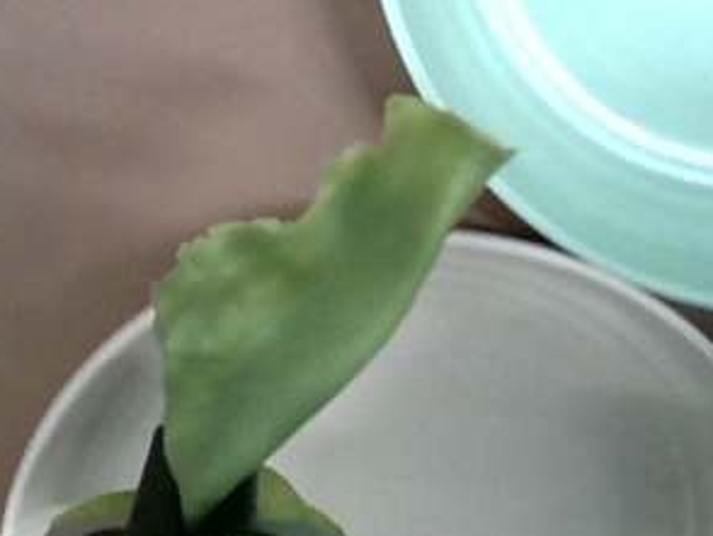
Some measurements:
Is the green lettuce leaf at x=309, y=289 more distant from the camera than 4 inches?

yep

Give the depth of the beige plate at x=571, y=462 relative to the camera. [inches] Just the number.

10.0

